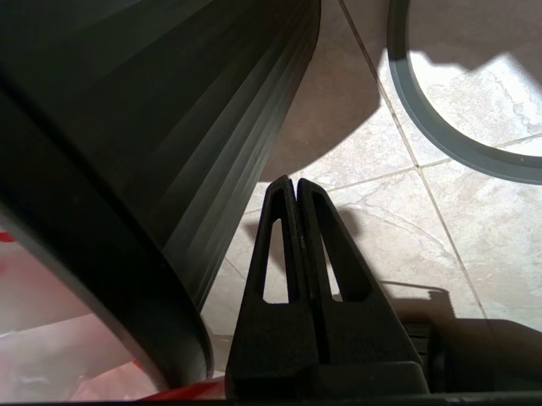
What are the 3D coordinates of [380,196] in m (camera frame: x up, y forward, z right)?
(0.007, 0.381, 0.114)

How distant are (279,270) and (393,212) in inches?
8.41

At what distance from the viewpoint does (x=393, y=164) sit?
35.1 cm

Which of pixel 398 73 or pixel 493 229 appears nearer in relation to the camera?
pixel 398 73

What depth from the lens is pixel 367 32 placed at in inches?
10.98

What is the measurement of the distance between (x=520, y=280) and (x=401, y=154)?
0.206 m

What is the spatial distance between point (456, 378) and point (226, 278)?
35.1 cm

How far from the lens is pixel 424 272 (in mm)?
434

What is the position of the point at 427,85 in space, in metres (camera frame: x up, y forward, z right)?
(0.094, 0.291, 0.125)

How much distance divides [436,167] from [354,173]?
0.076m

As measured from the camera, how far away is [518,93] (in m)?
0.274

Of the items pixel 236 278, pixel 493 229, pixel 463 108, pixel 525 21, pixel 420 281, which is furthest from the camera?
pixel 236 278

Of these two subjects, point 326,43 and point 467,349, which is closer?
point 326,43

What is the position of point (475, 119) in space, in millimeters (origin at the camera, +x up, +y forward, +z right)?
(68, 297, 167)

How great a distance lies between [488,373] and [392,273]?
0.225m

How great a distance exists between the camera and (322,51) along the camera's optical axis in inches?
11.79

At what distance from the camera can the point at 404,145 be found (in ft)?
1.096

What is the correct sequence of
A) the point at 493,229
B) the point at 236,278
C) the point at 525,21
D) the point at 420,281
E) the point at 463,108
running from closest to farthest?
the point at 525,21, the point at 463,108, the point at 493,229, the point at 420,281, the point at 236,278

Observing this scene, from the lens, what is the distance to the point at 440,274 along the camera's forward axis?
42.7 cm

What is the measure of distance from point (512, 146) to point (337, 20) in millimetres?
178

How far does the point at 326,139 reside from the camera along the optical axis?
14.01 inches

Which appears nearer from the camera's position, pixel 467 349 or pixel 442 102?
pixel 442 102

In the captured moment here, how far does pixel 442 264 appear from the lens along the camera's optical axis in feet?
1.366
